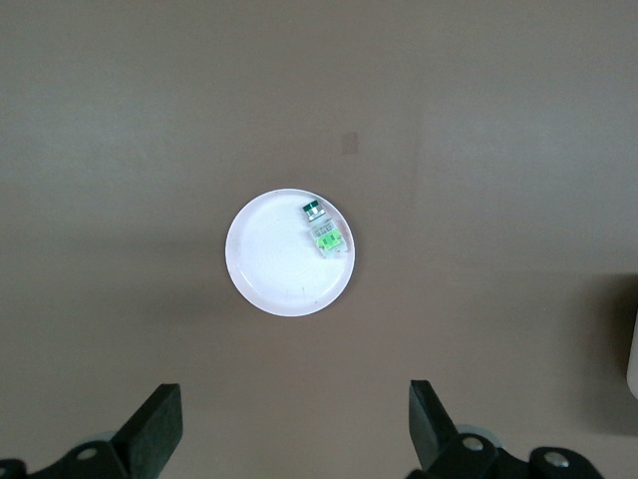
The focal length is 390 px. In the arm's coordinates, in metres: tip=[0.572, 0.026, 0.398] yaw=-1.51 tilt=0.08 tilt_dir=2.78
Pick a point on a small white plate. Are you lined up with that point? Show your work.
Small white plate: pixel (277, 268)
Going straight down, the gripper lands at: (323, 245)
Gap right in the picture ≈ -0.069 m
Gap up in the picture ≈ -0.039 m
Picture right, in the arm's axes = (cos(yaw), sin(yaw)) = (cos(-1.51), sin(-1.51)) = (0.061, -0.998)
Picture up, in the arm's axes = (-sin(yaw), cos(yaw)) = (0.998, 0.061)
Move = gap right × picture right + gap up × picture up = -0.069 × (0.061, -0.998) + (-0.039) × (0.998, 0.061) = (-0.043, 0.066) m
Goal = tip + move = (0.572, 0.026) + (-0.043, 0.066) = (0.529, 0.092) m
Distance to move = √((-0.043)² + 0.066²) = 0.079 m
Lined up (within 0.02 m)? 0.079 ≥ 0.02, so no
